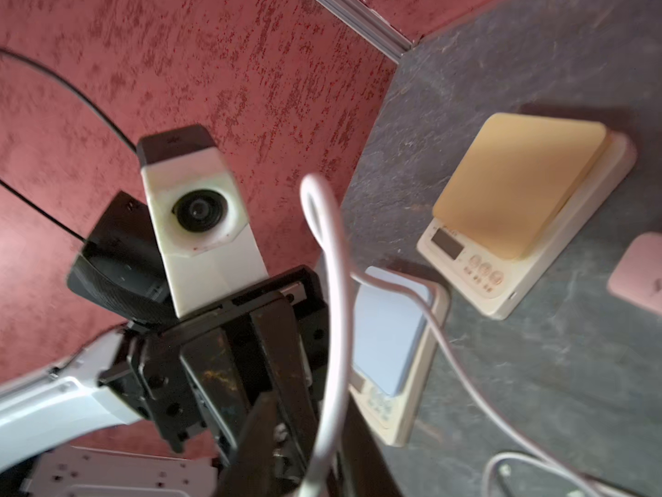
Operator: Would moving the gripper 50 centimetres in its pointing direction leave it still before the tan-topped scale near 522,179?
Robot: No.
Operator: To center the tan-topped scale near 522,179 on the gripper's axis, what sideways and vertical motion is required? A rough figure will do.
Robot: Right 21 centimetres, up 0 centimetres.
